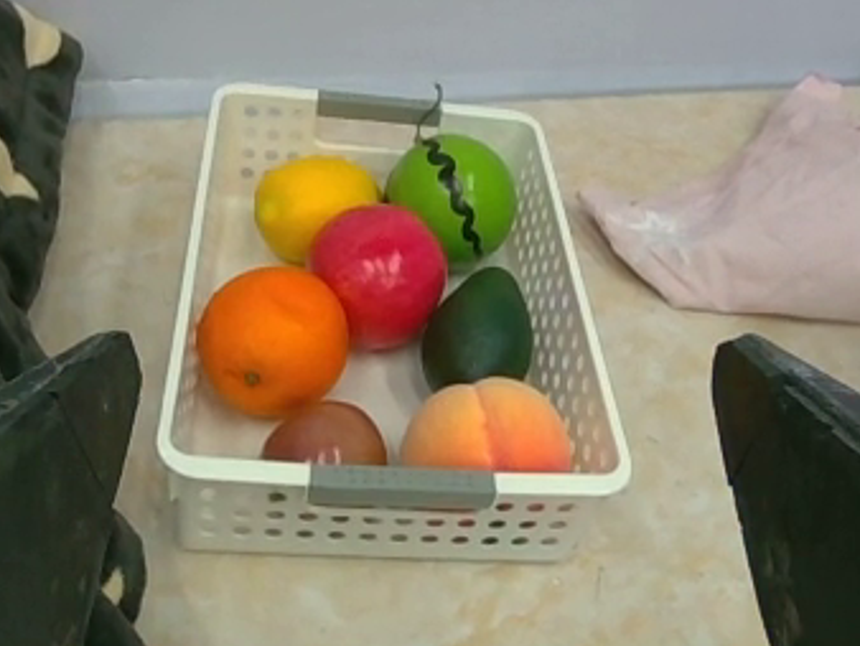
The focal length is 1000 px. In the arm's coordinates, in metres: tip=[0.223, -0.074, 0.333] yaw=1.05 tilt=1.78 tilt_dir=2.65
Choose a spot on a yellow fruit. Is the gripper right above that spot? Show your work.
Yellow fruit: at (311, 202)
Going straight down, the gripper lands: below the picture
Gap right in the picture ≈ -0.033 m
Gap up in the picture ≈ 0.372 m
Picture right, in the arm's axes = (cos(yaw), sin(yaw)) = (cos(1.05), sin(1.05)) = (0.498, 0.867)
Picture up, in the arm's axes = (-sin(yaw), cos(yaw)) = (-0.867, 0.498)
Move = gap right × picture right + gap up × picture up = -0.033 × (0.498, 0.867) + 0.372 × (-0.867, 0.498) = (-0.339, 0.157) m
Target = tip + move = (0.223, -0.074) + (-0.339, 0.157) = (-0.116, 0.083) m
Distance to move = √((-0.339)² + 0.157²) = 0.374 m
Lined up (within 0.02 m)? 0.374 ≥ 0.02, so no
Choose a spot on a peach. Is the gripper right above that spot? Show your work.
Peach: at (484, 426)
Going straight down, the gripper lands: below the picture
Gap right in the picture ≈ 0.062 m
Gap up in the picture ≈ 0.202 m
Picture right, in the arm's axes = (cos(yaw), sin(yaw)) = (cos(1.05), sin(1.05)) = (0.498, 0.867)
Picture up, in the arm's axes = (-sin(yaw), cos(yaw)) = (-0.867, 0.498)
Move = gap right × picture right + gap up × picture up = 0.062 × (0.498, 0.867) + 0.202 × (-0.867, 0.498) = (-0.144, 0.154) m
Target = tip + move = (0.223, -0.074) + (-0.144, 0.154) = (0.079, 0.080) m
Distance to move = √((-0.144)² + 0.154²) = 0.211 m
Lined up (within 0.02 m)? 0.211 ≥ 0.02, so no
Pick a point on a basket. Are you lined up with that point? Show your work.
Basket: at (586, 387)
Going straight down, the gripper lands: below the picture
Gap right in the picture ≈ 0.116 m
Gap up in the picture ≈ 0.238 m
Picture right, in the arm's axes = (cos(yaw), sin(yaw)) = (cos(1.05), sin(1.05)) = (0.498, 0.867)
Picture up, in the arm's axes = (-sin(yaw), cos(yaw)) = (-0.867, 0.498)
Move = gap right × picture right + gap up × picture up = 0.116 × (0.498, 0.867) + 0.238 × (-0.867, 0.498) = (-0.149, 0.219) m
Target = tip + move = (0.223, -0.074) + (-0.149, 0.219) = (0.074, 0.145) m
Distance to move = √((-0.149)² + 0.219²) = 0.265 m
Lined up (within 0.02 m)? 0.265 ≥ 0.02, so no
